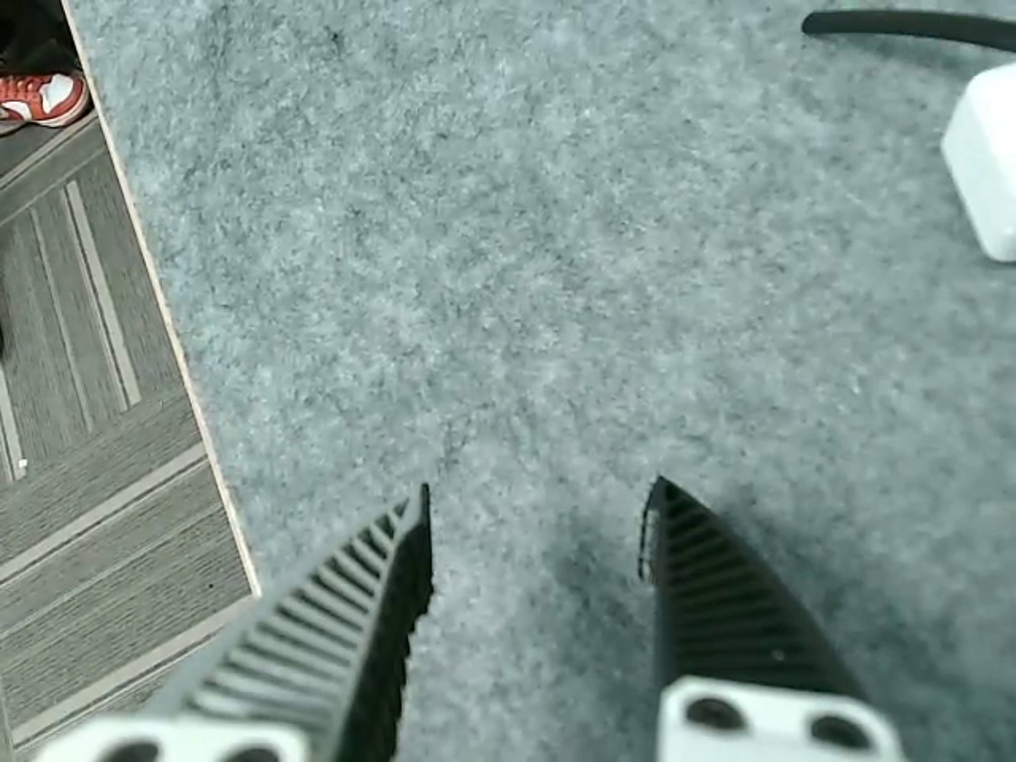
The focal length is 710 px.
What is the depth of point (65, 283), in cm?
130.6
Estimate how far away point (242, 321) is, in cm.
18.9
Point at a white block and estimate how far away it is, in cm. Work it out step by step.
Position in the image: (978, 143)
Opposite edges: (978, 75), (978, 240)
Size in pixels = 240 - 75 = 165 px
Real size ~ 2.9 cm
Distance from the camera = focal length * real size / size in pixels = 710 * 2.9 / 165 = 12.5 cm
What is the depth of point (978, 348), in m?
0.131
